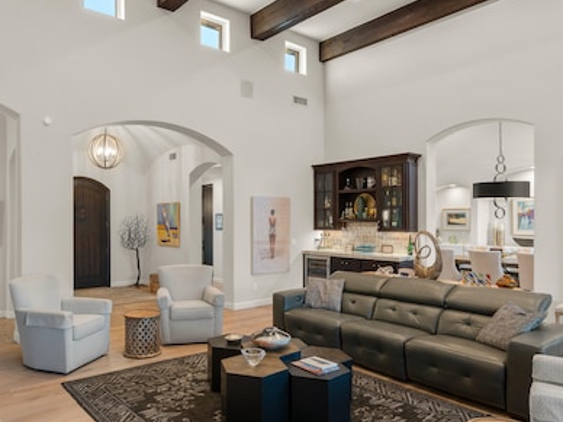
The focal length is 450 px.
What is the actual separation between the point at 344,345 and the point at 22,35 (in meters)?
5.07

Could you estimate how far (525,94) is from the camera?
6.41m

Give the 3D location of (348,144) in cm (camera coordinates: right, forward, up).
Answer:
(119, 843, 123)

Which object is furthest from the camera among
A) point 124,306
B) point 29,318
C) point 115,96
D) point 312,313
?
point 124,306

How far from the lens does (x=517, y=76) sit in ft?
21.2

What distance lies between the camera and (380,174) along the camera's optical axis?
25.6ft

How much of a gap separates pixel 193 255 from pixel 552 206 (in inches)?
240

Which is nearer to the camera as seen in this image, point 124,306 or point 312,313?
point 312,313

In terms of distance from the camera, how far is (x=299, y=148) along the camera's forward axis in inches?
328

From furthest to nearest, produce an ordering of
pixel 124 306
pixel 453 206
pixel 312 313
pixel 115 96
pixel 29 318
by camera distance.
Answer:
pixel 453 206, pixel 124 306, pixel 115 96, pixel 312 313, pixel 29 318

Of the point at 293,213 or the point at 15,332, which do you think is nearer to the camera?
the point at 15,332

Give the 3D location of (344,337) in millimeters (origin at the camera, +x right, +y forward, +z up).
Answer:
(602, 4550, -1249)

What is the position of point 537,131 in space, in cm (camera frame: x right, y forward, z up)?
(331, 632, 105)

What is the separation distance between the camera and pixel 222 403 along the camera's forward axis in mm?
3239

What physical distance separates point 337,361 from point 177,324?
89.2 inches

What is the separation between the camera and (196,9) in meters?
6.72

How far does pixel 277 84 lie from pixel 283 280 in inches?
137

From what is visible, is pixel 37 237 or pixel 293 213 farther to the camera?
pixel 293 213

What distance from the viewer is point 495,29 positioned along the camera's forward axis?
6.67m

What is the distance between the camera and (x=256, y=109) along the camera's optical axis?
7.59 meters

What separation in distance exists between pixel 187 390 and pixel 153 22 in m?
5.00

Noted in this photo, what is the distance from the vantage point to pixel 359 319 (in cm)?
473

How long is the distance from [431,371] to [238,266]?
398 centimetres
